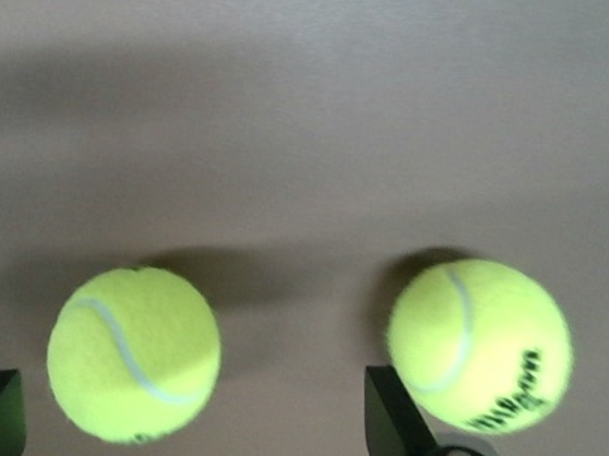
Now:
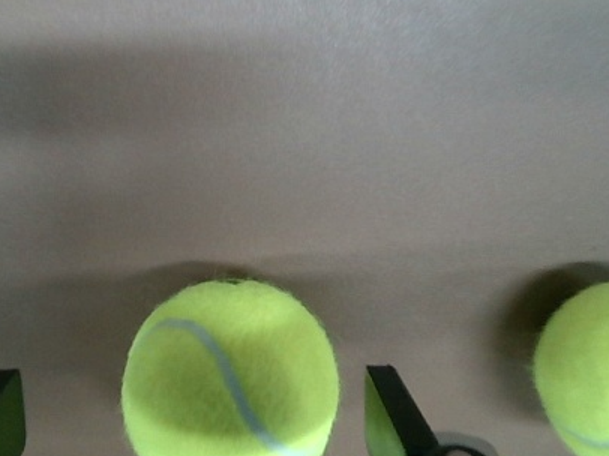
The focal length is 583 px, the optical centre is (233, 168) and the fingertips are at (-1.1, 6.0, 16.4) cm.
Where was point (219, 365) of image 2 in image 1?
[114, 335]
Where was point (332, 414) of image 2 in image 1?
[213, 372]
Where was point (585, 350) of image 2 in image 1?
[417, 317]
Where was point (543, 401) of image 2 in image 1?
[394, 360]
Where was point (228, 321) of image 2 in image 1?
[122, 300]
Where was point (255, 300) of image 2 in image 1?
[147, 282]
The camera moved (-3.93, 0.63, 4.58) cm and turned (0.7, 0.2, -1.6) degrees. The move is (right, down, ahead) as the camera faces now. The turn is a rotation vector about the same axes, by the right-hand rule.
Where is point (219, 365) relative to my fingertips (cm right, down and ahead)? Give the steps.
In image 1: (114, 335)
Lens distortion: small
Without the rotation = (114, 335) rotated by (-0.7, -0.2, 1.6) degrees = (107, 339)
Disparity in x = 107 − 219 = -112 px
Pixels from centre = 107 − 233 = -126 px
Depth = (focal length × move right − pixels from centre × move ahead) / disparity = (583 × (-3.93) − (-126) × 4.58) / (-112) = (-2291.19 − (-577.08)) / (-112) = -1714.11 / (-112) = 15.3 cm
Right of the camera = (x − centre x) × depth / focal length = (219 − 233) × 15.3 / 583 = -0.4 cm
Down from the camera = (y − centre y) × depth / focal length = (365 − 168) × 15.3 / 583 = 5.2 cm
From the fingertips = (right, down, depth) − fingertips = (-0.4, 5.2, 15.3) − (-1.1, 6.0, 16.4) = (0.7, -0.8, -1.1) cm
Is that point where the fingertips would close? yes
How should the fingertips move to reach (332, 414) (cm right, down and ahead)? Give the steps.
In image 1: (213, 372)
Lens distortion: small
Without the rotation = (213, 372) rotated by (-0.7, -0.2, 1.6) degrees = (205, 379)
Disparity in x = 205 − 332 = -127 px
Pixels from centre = 205 − 233 = -28 px
Depth = (focal length × move right − pixels from centre × move ahead) / disparity = (583 × (-3.93) − (-28) × 4.58) / (-127) = (-2291.19 − (-128.24)) / (-127) = -2162.95 / (-127) = 17.0 cm
Right of the camera = (x − centre x) × depth / focal length = (332 − 233) × 17.0 / 583 = 2.9 cm
Down from the camera = (y − centre y) × depth / focal length = (414 − 168) × 17.0 / 583 = 7.2 cm
From the fingertips = (right, down, depth) − fingertips = (2.9, 7.2, 17.0) − (-1.1, 6.0, 16.4) = (4.0, 1.2, 0.6) cm
Is that point where the fingertips would close? maybe
